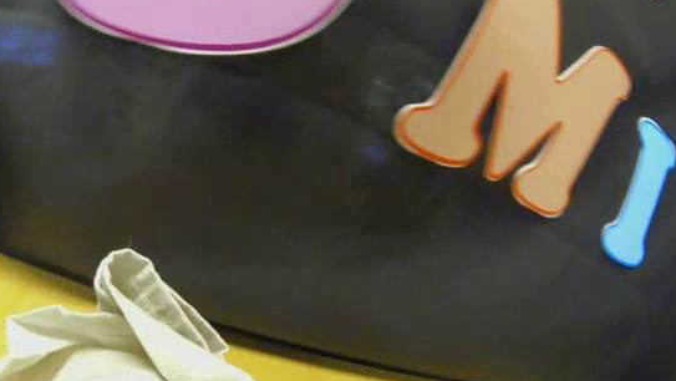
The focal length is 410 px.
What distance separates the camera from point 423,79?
0.350m

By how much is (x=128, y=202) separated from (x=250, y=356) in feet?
0.908

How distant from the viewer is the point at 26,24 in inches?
10.33

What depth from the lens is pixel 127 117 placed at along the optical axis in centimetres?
33.1

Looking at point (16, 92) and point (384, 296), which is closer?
point (16, 92)

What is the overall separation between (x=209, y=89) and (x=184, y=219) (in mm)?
158

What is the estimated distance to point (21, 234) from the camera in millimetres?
366

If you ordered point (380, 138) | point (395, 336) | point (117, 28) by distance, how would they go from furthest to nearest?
point (395, 336), point (380, 138), point (117, 28)

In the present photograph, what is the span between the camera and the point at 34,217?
361 mm

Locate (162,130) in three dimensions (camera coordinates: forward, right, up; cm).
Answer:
(34.3, -15.9, 6.9)

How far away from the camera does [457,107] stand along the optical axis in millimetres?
369

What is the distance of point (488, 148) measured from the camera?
0.395 m

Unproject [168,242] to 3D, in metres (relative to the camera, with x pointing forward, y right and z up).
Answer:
(0.400, -0.183, -0.060)

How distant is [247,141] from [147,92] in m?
0.106

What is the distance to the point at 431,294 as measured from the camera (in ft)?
1.569

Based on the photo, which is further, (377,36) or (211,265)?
(211,265)

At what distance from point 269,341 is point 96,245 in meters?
0.282

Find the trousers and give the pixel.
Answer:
(147,343)
